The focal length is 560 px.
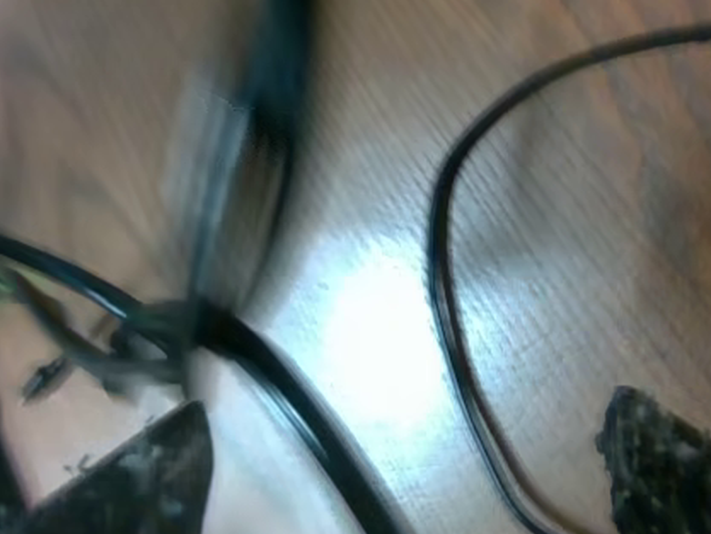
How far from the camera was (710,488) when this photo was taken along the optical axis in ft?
0.213

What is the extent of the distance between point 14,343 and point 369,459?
25.4cm

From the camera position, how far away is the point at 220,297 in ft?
0.807

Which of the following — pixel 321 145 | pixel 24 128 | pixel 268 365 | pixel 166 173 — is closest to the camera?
pixel 321 145

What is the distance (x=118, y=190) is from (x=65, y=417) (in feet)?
0.462

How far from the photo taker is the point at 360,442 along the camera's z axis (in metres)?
0.212

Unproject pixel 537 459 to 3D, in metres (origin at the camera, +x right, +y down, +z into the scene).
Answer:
(0.059, 0.062, 0.174)

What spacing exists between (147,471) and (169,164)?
0.199 metres

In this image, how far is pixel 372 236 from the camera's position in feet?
0.655

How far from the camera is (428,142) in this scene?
184 mm

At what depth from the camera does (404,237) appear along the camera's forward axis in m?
0.192

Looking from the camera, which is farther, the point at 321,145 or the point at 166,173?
the point at 166,173

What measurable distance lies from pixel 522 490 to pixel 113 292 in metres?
0.216

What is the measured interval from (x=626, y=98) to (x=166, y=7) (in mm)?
198

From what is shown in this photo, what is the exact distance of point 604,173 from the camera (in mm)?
154

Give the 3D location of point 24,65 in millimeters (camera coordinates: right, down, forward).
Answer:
(-181, -111, 312)

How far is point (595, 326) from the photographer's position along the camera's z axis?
0.525ft

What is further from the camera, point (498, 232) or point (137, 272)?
point (137, 272)

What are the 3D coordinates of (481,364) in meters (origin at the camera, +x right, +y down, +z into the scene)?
(0.042, 0.032, 0.182)

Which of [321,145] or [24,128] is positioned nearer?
[321,145]

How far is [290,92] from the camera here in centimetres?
21.3

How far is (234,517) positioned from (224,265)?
115 mm

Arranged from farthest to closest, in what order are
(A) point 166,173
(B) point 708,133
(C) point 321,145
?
(A) point 166,173 → (C) point 321,145 → (B) point 708,133
